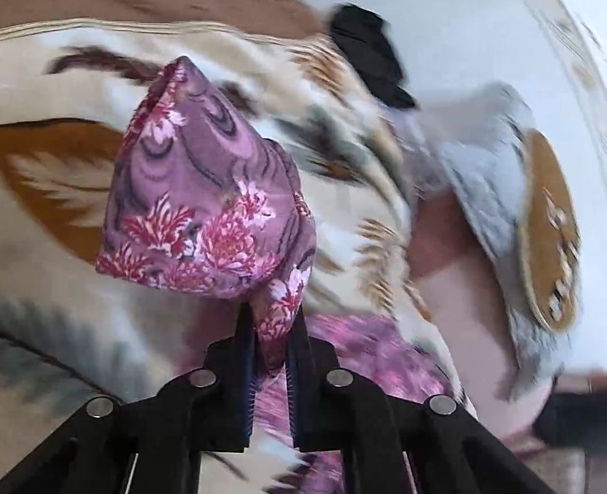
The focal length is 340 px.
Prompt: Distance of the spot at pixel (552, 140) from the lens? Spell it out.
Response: Sixty-one centimetres.

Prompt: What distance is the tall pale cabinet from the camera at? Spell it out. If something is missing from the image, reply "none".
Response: none

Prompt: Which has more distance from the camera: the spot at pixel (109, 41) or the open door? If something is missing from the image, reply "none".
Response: none

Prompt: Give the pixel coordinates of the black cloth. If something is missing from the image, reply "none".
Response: (368, 50)

